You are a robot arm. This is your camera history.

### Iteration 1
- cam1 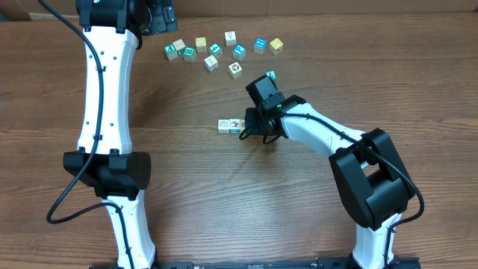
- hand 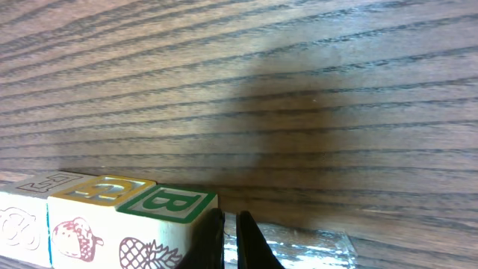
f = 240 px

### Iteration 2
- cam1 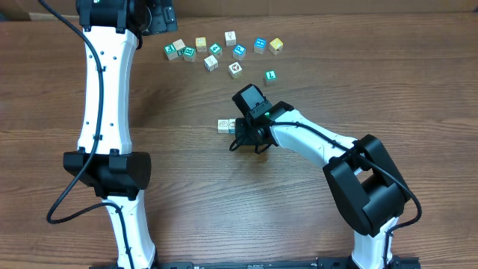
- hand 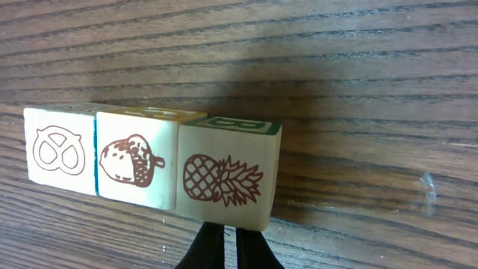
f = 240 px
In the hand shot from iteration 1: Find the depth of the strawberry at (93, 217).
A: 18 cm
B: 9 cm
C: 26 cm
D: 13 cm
B

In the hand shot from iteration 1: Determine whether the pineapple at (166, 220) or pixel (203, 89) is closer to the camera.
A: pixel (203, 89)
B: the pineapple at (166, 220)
B

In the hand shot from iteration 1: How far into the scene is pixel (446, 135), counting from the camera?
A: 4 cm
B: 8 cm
B

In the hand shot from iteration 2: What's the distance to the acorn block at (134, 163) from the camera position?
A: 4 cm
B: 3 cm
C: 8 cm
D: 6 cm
C

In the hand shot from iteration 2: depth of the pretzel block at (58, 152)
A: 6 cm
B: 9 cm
B

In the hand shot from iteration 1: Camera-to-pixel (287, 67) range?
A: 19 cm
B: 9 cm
B

